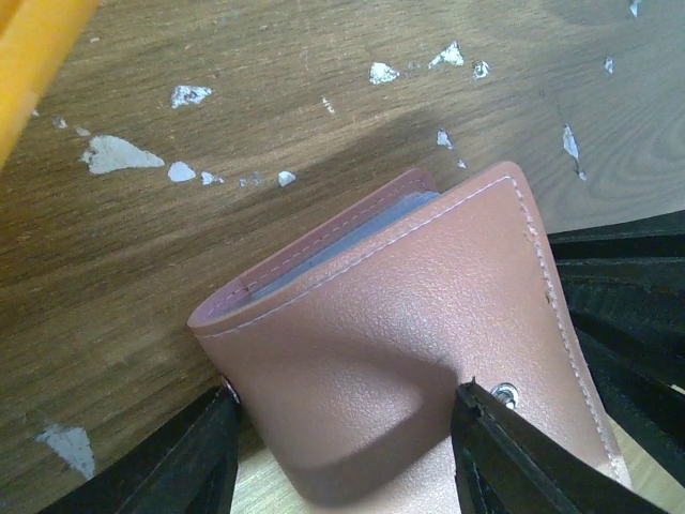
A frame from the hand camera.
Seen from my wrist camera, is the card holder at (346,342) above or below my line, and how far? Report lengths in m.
up by 0.021 m
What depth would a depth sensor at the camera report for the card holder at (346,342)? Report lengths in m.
0.084 m
